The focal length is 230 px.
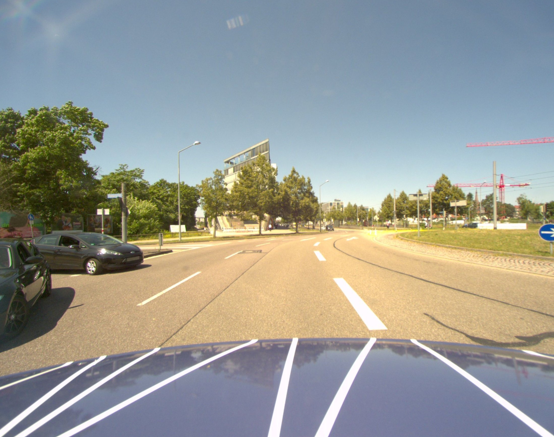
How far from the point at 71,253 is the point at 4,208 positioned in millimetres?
26113

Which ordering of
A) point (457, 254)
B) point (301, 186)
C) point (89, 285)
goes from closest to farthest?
point (89, 285)
point (457, 254)
point (301, 186)

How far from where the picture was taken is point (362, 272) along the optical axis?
23.8 feet

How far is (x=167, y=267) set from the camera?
9615 mm

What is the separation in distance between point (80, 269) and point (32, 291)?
151 inches

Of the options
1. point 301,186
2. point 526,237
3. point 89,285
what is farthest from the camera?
point 301,186

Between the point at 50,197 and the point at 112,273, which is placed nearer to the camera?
the point at 112,273

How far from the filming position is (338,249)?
13.3m

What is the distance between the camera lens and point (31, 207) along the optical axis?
25286 mm

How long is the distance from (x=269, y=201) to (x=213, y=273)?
2946cm

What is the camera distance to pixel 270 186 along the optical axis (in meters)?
38.8

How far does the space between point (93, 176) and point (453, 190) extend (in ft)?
239

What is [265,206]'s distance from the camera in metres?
34.1

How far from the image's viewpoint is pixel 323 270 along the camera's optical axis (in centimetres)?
770

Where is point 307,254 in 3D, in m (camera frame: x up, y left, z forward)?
(-1.87, -1.62, 11.76)

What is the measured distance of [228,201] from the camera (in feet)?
102

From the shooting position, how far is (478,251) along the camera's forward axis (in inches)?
355

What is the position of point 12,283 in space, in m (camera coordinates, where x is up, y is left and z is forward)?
(-1.03, 4.10, 3.96)

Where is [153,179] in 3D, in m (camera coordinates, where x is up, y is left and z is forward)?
(12.81, 40.28, 80.53)

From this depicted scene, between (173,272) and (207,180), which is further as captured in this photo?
(207,180)

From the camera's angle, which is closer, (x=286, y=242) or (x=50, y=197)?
(x=286, y=242)

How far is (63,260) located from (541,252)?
1696cm

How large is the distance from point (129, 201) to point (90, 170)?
12.3m
